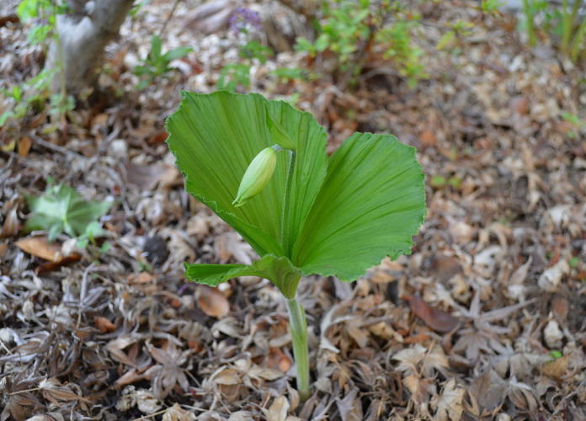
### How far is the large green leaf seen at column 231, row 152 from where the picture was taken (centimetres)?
About 59.0 centimeters.

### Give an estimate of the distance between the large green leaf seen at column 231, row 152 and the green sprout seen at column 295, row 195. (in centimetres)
About 5.9 centimeters.

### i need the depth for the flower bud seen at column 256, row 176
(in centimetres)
About 52.1 centimeters.

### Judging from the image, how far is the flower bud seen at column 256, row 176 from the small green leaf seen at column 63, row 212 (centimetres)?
About 34.2 centimeters.

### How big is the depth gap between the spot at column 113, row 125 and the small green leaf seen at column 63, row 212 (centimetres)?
About 15.4 centimeters.

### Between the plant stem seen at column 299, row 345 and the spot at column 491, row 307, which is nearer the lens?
The plant stem seen at column 299, row 345.

